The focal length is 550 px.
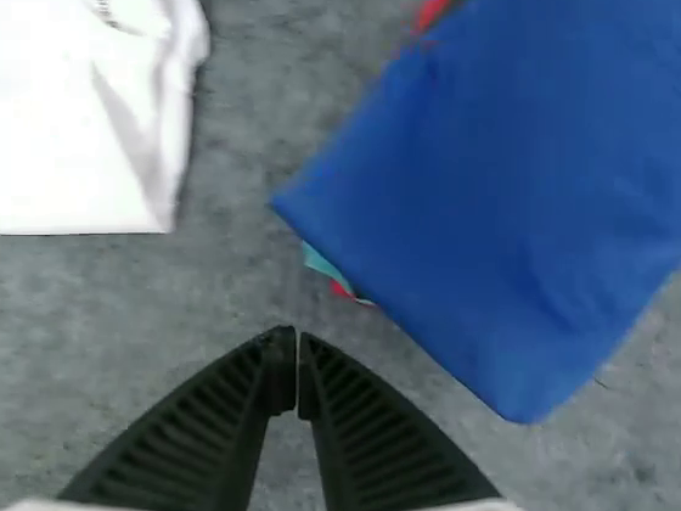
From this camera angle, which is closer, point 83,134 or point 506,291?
point 506,291

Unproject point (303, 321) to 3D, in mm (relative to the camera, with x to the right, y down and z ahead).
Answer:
(-19, 33, 276)

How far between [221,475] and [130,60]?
20.8 cm

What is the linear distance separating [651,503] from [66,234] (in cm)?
35.2

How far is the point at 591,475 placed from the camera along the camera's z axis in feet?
1.031

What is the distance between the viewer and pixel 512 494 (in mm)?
305

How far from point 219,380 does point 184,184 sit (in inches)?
6.73

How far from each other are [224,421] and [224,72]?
204mm

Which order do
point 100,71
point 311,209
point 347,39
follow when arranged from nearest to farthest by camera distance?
point 311,209, point 100,71, point 347,39

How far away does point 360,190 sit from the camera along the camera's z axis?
212mm

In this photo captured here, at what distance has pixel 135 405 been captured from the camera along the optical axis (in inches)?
10.31

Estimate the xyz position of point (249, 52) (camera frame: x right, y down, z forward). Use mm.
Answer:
(-43, -97, 263)

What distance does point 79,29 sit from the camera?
0.784 ft

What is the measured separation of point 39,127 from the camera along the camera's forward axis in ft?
0.810

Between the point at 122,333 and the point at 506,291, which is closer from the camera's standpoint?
the point at 506,291

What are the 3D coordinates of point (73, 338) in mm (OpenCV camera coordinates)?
(-124, 39, 255)

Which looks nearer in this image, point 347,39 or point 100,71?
point 100,71

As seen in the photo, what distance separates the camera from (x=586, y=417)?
1.023 ft

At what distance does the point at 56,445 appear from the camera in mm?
256

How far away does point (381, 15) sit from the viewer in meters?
0.274

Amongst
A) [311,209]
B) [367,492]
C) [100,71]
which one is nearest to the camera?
[367,492]

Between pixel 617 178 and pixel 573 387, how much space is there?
0.084 metres

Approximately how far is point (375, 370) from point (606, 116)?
0.158m
